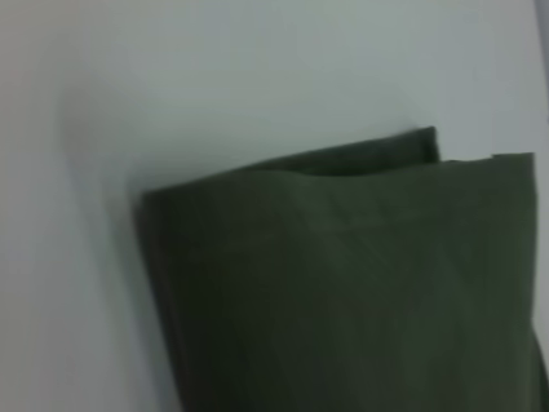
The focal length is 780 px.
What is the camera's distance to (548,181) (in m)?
0.683

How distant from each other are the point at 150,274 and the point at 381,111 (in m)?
0.199

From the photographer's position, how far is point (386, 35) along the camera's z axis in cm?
40.2

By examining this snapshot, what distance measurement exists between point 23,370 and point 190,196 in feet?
0.237

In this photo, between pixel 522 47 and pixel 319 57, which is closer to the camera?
pixel 319 57

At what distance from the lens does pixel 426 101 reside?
1.436 feet

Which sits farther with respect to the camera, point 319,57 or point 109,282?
point 319,57

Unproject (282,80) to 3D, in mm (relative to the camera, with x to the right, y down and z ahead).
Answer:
(3, -46, 291)

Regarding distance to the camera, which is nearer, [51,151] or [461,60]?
[51,151]

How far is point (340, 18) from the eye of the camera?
0.352 metres

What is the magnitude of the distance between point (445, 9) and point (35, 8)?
1.222ft

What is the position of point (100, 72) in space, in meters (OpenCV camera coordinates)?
(-0.045, -0.034, 0.202)

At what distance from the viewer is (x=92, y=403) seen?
0.571 feet

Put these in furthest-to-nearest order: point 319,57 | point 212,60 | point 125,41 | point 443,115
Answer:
point 443,115
point 319,57
point 212,60
point 125,41

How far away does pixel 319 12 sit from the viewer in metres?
0.334

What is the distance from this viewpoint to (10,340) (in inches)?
6.24

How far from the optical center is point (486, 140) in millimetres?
532

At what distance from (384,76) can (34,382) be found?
26.6cm

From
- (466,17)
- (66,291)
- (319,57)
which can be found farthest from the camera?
(466,17)

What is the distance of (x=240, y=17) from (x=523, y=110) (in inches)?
17.14

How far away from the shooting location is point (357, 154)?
1.092 feet

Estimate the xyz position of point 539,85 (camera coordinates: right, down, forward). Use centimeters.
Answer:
(23.6, -10.8, 73.2)
